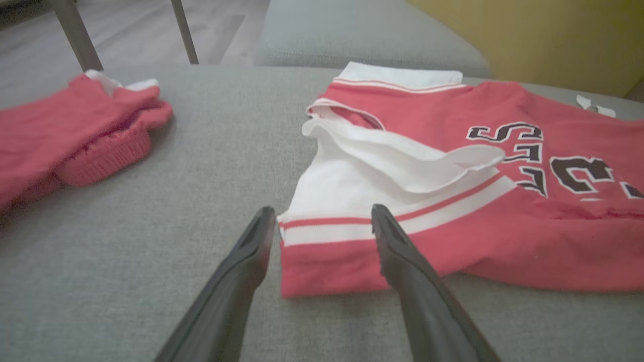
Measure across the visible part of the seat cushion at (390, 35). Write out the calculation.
Physical size ≈ 52.5 cm
Endpoints: (263, 28), (464, 40)
Apparent size = √((464 − 263)² + (40 − 28)²) = 201 px
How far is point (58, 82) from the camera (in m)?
0.999
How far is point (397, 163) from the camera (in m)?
0.150
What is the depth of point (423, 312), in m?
0.063
